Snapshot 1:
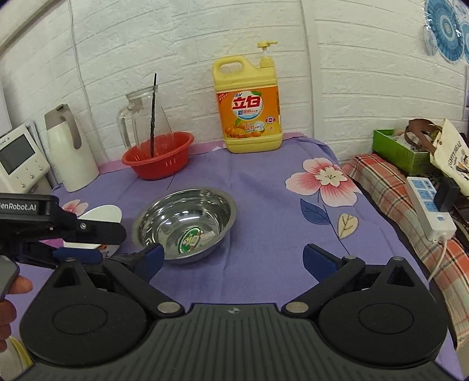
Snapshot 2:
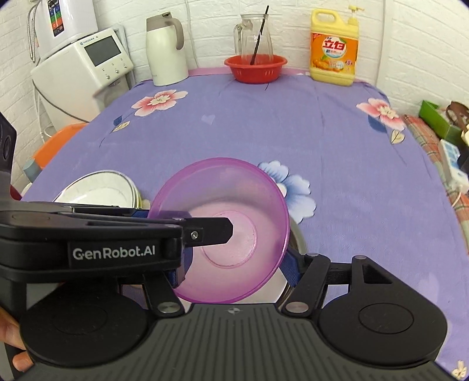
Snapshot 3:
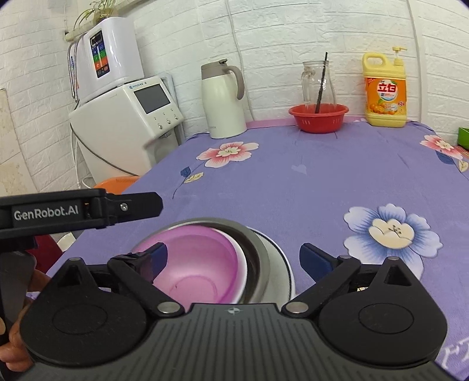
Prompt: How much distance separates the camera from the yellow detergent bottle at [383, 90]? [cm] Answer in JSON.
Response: {"answer_cm": 49.7}

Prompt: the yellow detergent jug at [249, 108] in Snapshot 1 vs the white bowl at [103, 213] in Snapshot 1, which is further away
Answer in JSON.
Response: {"answer": "yellow detergent jug"}

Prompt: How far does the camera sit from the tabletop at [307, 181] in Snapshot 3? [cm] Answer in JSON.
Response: {"answer_cm": 37.1}

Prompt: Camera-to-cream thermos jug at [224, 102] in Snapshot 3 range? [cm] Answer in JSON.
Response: {"answer_cm": 65.5}

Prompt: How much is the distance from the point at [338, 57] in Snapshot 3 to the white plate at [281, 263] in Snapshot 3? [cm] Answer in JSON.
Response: {"answer_cm": 72.1}

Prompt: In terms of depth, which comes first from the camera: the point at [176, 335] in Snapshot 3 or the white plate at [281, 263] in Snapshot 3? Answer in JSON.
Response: {"answer": "point at [176, 335] in Snapshot 3"}

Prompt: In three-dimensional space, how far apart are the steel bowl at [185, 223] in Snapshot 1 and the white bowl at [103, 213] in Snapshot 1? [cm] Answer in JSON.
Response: {"answer_cm": 15.2}

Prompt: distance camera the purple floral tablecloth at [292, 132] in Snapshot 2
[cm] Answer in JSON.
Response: {"answer_cm": 37.8}

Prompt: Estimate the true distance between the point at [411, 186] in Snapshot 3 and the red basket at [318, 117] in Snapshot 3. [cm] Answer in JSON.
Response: {"answer_cm": 32.7}

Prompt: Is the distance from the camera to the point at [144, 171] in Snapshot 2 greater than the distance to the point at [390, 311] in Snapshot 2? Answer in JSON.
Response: {"answer": true}

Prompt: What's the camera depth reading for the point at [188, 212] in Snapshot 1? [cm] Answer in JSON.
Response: {"answer_cm": 32.1}

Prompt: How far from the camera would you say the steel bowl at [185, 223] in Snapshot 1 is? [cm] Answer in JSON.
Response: {"answer_cm": 31.5}

